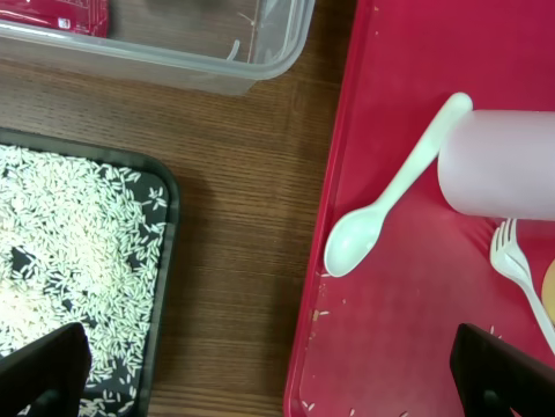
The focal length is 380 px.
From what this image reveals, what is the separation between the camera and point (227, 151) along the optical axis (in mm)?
248

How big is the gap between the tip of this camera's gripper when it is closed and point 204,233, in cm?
16.3

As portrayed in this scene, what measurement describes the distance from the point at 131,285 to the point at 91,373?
61 millimetres

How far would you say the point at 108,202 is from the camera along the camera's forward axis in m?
0.232

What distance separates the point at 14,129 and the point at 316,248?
0.203 m

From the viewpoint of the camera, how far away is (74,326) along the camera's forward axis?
90mm

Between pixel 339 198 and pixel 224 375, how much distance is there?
0.486ft

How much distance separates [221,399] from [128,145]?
18.5 cm

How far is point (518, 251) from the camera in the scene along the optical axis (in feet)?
0.952

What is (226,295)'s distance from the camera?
25.8 cm

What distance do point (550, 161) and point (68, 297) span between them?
0.287 m

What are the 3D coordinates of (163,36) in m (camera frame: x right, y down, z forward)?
(-0.071, -0.107, 0.233)

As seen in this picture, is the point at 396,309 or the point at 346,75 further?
the point at 396,309

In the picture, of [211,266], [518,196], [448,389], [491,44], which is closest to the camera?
[518,196]

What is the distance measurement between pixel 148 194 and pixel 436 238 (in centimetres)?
20.8

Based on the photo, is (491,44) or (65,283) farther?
(491,44)

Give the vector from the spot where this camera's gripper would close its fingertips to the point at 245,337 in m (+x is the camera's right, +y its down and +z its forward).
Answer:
(-0.021, 0.057, 0.168)

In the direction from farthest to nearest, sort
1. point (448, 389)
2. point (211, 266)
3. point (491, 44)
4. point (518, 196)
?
point (448, 389)
point (491, 44)
point (211, 266)
point (518, 196)

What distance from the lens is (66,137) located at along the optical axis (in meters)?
0.228

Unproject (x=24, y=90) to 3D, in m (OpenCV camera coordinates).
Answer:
(-0.151, -0.070, 0.221)

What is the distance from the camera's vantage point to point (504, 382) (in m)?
0.075

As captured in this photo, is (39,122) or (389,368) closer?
(39,122)

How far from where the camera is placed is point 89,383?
0.237 m

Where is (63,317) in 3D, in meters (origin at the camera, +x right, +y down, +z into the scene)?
(-0.134, 0.068, 0.232)

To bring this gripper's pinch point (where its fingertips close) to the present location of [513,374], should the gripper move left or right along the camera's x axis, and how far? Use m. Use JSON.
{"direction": "right", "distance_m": 0.047}

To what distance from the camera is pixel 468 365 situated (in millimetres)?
88

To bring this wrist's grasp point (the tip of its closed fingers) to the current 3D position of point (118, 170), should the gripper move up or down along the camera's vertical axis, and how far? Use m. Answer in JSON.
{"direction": "up", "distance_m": 0.057}
